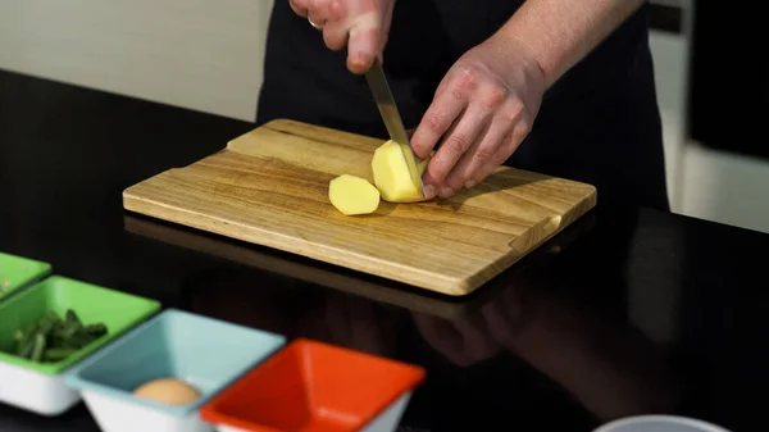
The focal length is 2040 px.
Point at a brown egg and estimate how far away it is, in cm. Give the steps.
Pixel: (168, 391)
Endpoints: (135, 390), (199, 394)
Size in pixels = sqrt((199 - 135)^2 + (394 - 390)^2) = 64 px
True size ≈ 4.8 cm
Depth = focal length * true size / size in pixels = 2040 * 4.8 / 64 = 153.0 cm
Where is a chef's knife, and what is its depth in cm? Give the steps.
Pixel: (392, 118)
Endpoints: (374, 59), (423, 195)
Size in pixels = sqrt((423 - 374)^2 + (195 - 59)^2) = 145 px
True size ≈ 13.4 cm
Depth = focal length * true size / size in pixels = 2040 * 13.4 / 145 = 188.5 cm
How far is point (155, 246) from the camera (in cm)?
187.3
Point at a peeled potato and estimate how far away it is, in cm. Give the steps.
Pixel: (395, 174)
Endpoints: (381, 145), (410, 201)
Size in pixels = sqrt((410 - 381)^2 + (201 - 145)^2) = 63 px
True size ≈ 5.9 cm
Depth = focal length * true size / size in pixels = 2040 * 5.9 / 63 = 191.0 cm
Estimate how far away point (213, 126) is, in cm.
216.1
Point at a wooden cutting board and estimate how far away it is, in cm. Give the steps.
Pixel: (373, 244)
Endpoints: (131, 186), (588, 209)
Size in pixels = sqrt((588 - 131)^2 + (209 - 186)^2) = 458 px
True size ≈ 42.8 cm
Depth = focal length * true size / size in pixels = 2040 * 42.8 / 458 = 190.6 cm
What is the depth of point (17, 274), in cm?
171.3
